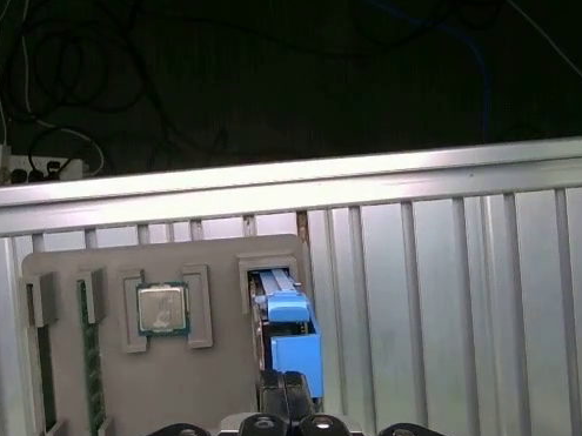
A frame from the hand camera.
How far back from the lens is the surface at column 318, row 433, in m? Roughly 0.11 metres.
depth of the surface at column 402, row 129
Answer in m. Roughly 1.21 metres.
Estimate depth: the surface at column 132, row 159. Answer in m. Roughly 1.14 metres.
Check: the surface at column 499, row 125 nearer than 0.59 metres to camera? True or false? False.
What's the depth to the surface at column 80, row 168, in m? Roughly 1.12 metres.
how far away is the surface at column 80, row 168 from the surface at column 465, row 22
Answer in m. Roughly 1.05 metres.
